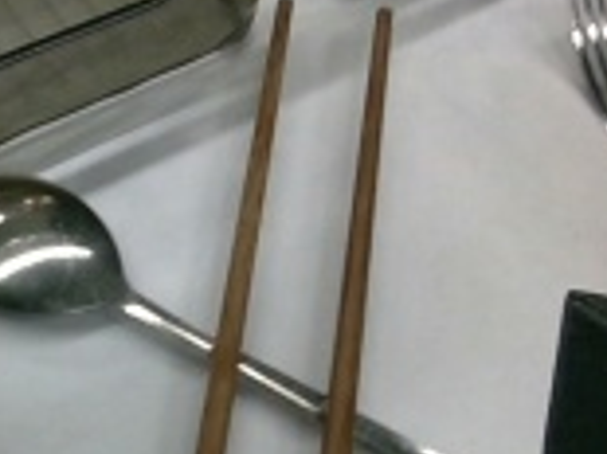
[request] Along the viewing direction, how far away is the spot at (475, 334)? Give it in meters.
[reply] 0.218 m
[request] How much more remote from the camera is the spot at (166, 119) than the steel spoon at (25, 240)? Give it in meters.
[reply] 0.033 m
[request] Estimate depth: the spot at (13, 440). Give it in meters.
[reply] 0.173 m
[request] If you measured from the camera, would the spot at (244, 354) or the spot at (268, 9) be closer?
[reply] the spot at (244, 354)
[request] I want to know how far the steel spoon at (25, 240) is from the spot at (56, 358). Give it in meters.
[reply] 0.030 m
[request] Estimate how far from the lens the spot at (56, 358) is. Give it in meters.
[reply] 0.185 m
